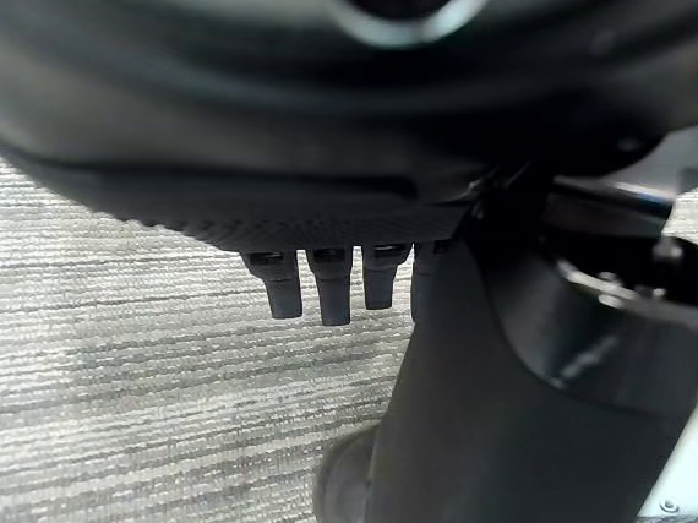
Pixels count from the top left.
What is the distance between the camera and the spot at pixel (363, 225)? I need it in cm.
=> ~7.7 cm
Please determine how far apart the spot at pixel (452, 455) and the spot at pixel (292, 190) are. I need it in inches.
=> ~2.3 in
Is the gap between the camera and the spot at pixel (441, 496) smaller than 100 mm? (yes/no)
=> yes
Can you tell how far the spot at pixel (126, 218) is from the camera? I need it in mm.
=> ~67 mm
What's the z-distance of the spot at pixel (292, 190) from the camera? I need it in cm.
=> ~6.3 cm
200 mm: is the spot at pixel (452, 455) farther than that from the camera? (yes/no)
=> no
